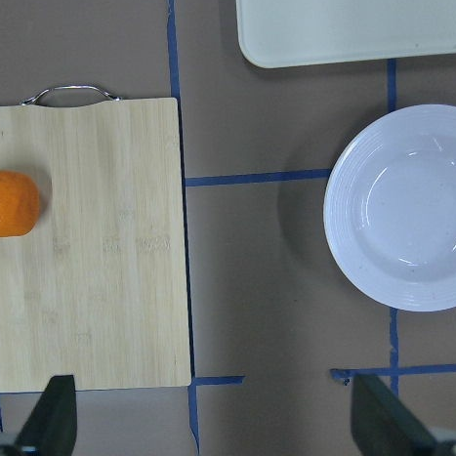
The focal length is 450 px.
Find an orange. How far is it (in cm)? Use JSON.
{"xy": [1, 202], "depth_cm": 44.4}
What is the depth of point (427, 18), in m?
0.494
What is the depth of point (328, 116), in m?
0.509
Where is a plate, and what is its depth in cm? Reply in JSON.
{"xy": [404, 199], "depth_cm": 50.9}
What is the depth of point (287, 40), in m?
0.500
